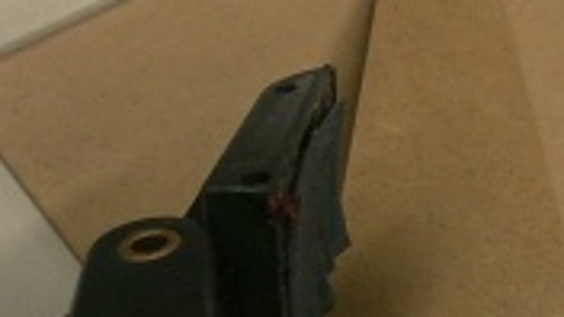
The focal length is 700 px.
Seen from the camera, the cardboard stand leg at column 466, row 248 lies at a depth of 0.145 metres.
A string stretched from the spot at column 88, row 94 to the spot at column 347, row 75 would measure 0.067 metres.
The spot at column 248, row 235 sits 0.077 metres from the camera.
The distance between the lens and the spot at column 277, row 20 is 0.200 metres.
